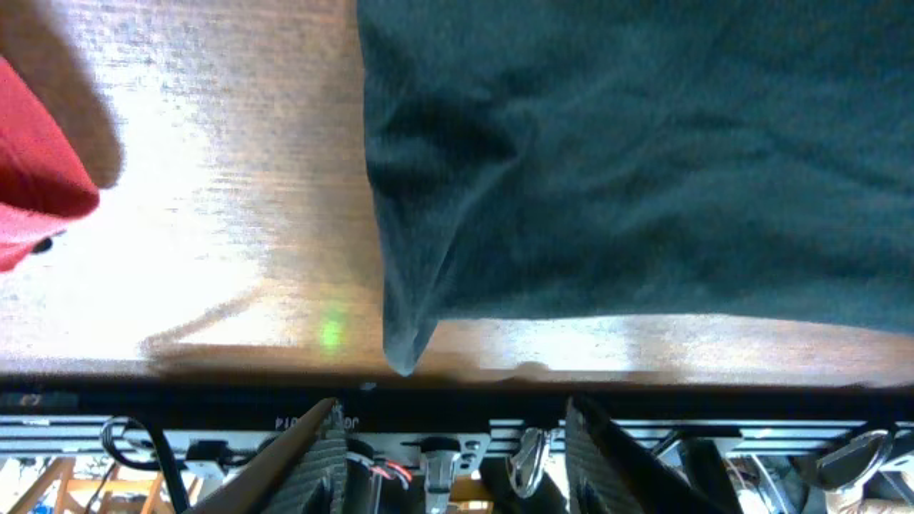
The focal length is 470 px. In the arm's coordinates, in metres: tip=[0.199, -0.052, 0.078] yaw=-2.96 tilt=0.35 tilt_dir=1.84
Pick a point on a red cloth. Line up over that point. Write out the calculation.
Red cloth: at (49, 192)
Spot straight below the gripper: (449, 186)
Error right in the picture ~ -0.128 m
Error up in the picture ~ 0.000 m
Picture right, in the arm's axes = (cos(yaw), sin(yaw)) = (cos(-2.96), sin(-2.96)) = (-0.984, -0.181)
Picture up, in the arm's axes = (-sin(yaw), cos(yaw)) = (0.181, -0.984)
Move = error right * picture right + error up * picture up = -0.128 * (-0.984, -0.181) + 0.000 * (0.181, -0.984) = (0.126, 0.023) m
New position = tip + move = (0.199, -0.052) + (0.126, 0.023) = (0.325, -0.029) m
Distance to move = sqrt(0.126**2 + 0.023**2) = 0.128 m
Lined up to begin with (within 0.02 m)? 0.128 >= 0.02, so no
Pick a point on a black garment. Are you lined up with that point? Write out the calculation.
Black garment: at (639, 154)
Spot straight below the gripper: (449, 186)
Error right in the picture ~ 0.064 m
Error up in the picture ~ 0.004 m
Picture right, in the arm's axes = (cos(yaw), sin(yaw)) = (cos(-2.96), sin(-2.96)) = (-0.984, -0.181)
Picture up, in the arm's axes = (-sin(yaw), cos(yaw)) = (0.181, -0.984)
Move = error right * picture right + error up * picture up = 0.064 * (-0.984, -0.181) + 0.004 * (0.181, -0.984) = (-0.062, -0.016) m
New position = tip + move = (0.199, -0.052) + (-0.062, -0.016) = (0.137, -0.068) m
Distance to move = sqrt((-0.062)**2 + (-0.016)**2) = 0.064 m
Lined up (within 0.02 m)? 0.064 >= 0.02, so no
